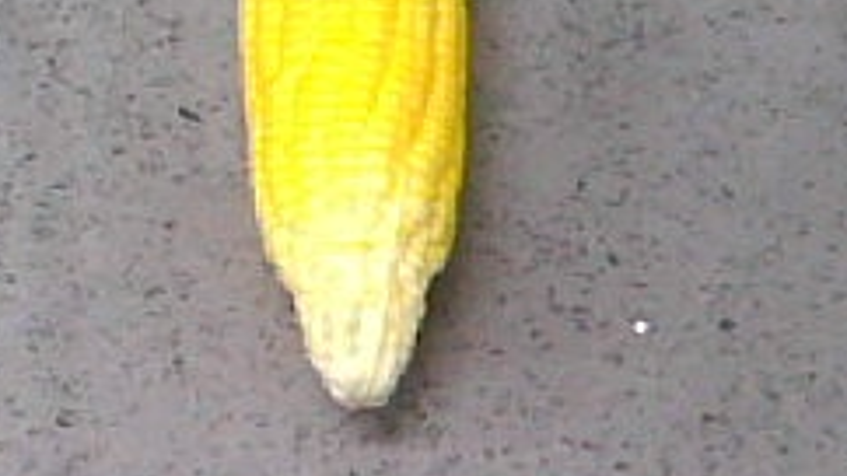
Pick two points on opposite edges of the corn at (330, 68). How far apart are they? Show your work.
Real size ≈ 4.4 cm
Opposite edges: (246, 68), (463, 68)
Size in the image = 463 - 246 = 217 px
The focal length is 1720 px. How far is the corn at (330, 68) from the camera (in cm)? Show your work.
Distance = focal length × real size / size in the image = 1720 × 4.4 / 217 = 34.9 cm
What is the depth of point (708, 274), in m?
0.363
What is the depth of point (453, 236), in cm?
36.9
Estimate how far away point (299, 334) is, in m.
0.354
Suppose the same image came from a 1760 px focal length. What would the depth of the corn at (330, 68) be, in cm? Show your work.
Distance = focal length × real size / size in the image = 1760 × 4.4 / 217 = 35.7 cm
